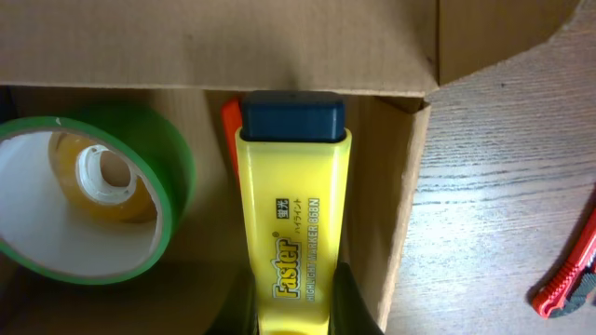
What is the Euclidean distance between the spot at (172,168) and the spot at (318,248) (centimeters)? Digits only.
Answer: 10.8
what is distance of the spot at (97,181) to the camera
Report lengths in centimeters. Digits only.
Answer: 18.1
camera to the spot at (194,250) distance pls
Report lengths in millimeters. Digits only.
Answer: 211
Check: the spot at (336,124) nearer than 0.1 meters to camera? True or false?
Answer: True
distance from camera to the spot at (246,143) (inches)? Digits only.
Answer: 2.7
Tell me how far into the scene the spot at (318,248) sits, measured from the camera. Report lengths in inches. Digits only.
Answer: 3.1
